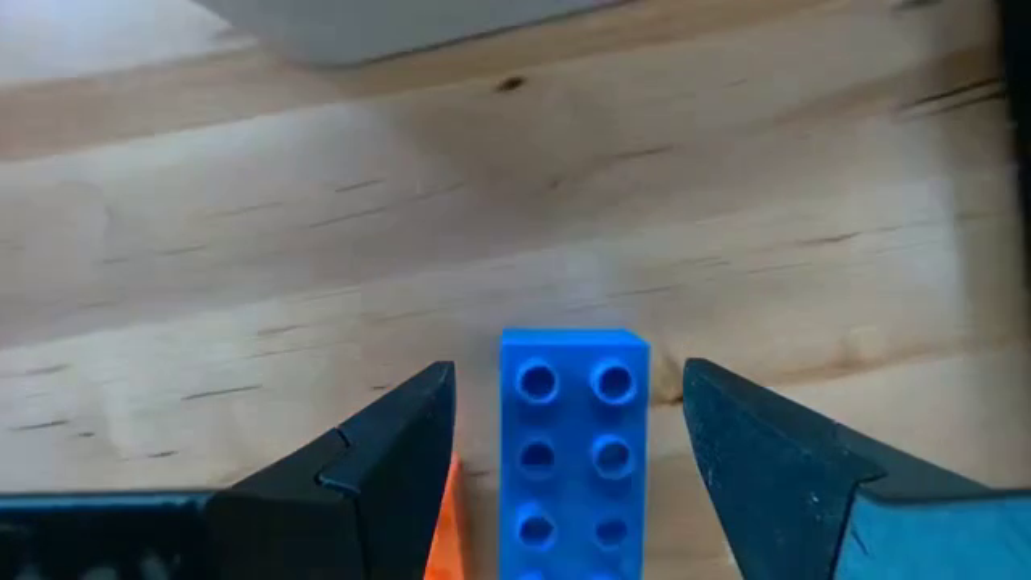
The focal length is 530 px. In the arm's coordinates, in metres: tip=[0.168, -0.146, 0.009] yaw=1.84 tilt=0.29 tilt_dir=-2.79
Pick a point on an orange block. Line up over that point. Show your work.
Orange block: pixel (442, 556)
Going straight down, the gripper lands at: (575, 379)
Error right in the image ≈ -0.029 m
Error up in the image ≈ -0.040 m
Image right, in the arm's axes = (cos(yaw), sin(yaw)) = (cos(1.84), sin(1.84)) = (-0.266, 0.964)
Image up, in the arm's axes = (-sin(yaw), cos(yaw)) = (-0.964, -0.266)
Move = error right · image right + error up · image up = -0.029 · (-0.266, 0.964) + (-0.040) · (-0.964, -0.266) = (0.046, -0.017) m
New position = tip + move = (0.168, -0.146) + (0.046, -0.017) = (0.214, -0.163) m
Distance to move = √(0.046² + (-0.017)²) = 0.049 m
Lined up already (within 0.02 m)? 0.049 ≥ 0.02, so no
